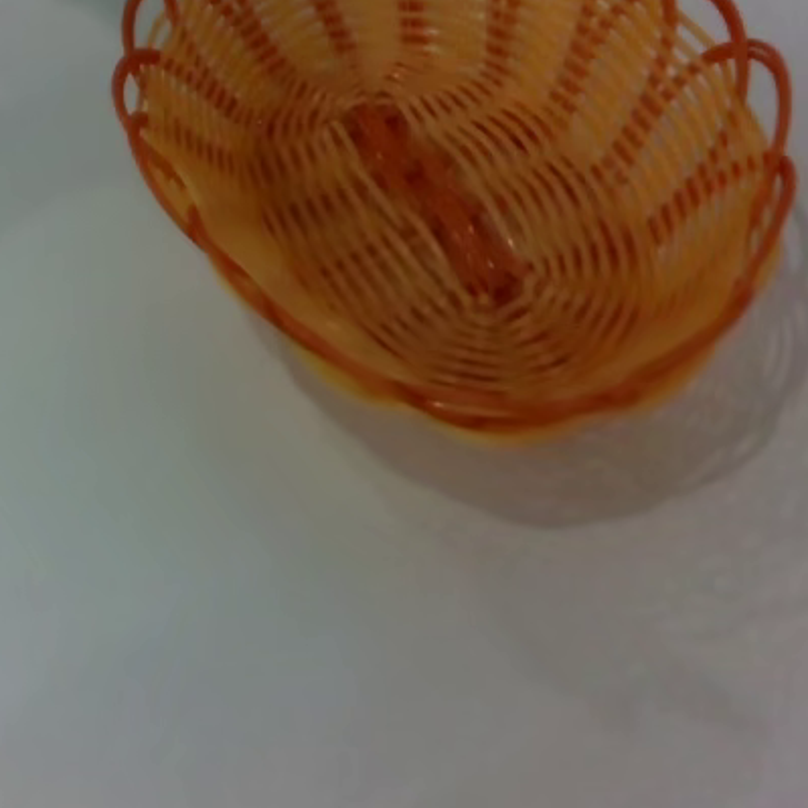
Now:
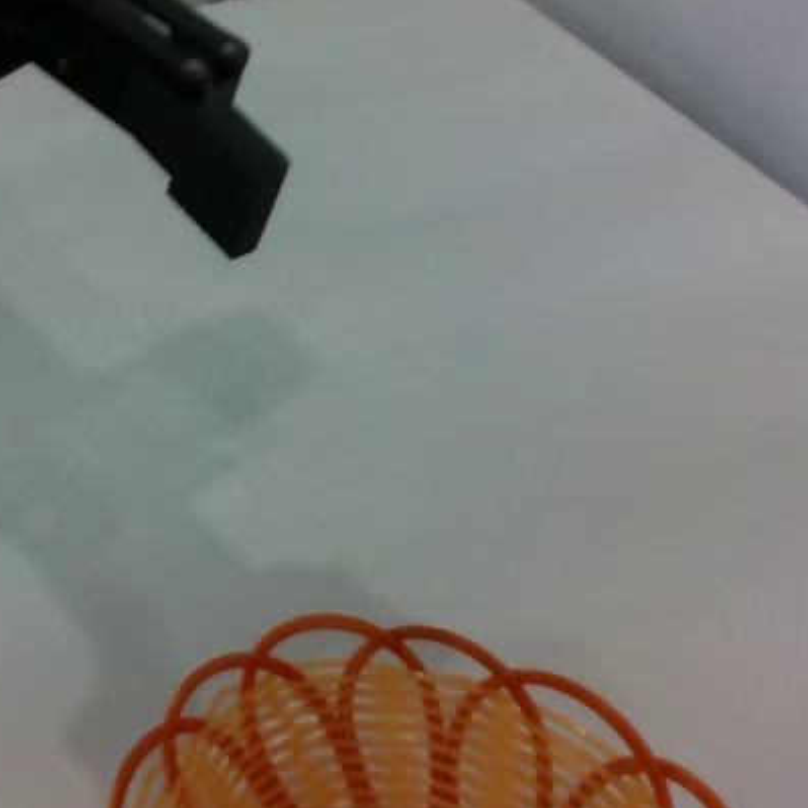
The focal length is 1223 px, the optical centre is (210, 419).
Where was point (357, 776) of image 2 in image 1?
[337, 27]
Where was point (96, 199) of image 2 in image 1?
out of view
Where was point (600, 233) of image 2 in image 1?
out of view
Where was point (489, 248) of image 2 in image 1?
out of view
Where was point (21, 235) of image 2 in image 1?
out of view
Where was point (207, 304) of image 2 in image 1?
out of view
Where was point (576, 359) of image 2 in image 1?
out of view
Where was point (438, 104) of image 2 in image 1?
out of view
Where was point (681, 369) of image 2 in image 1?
out of view
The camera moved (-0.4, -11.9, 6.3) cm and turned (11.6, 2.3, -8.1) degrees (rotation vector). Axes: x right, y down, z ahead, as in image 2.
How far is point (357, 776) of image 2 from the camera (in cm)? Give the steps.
Match in image 1: (337, 27)
Lens distortion: small
Without the rotation = (337, 27) rotated by (-11.6, -2.3, 8.1) degrees = (318, 304)
Disparity in y = 304 - 776 = -472 px
Pixels from centre = 304 - 419 = -115 px
Depth = (focal length × move down - pixels from centre × move ahead) / disparity = (1223 × (-11.9) - (-115) × 6.3) / (-472) = (-14553.7 - (-724.5)) / (-472) = -13829.2 / (-472) = 29.3 cm
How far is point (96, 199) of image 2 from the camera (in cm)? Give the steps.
Match in image 1: out of view, so can't triangulate
Estimated depth ≈ 55.0 cm
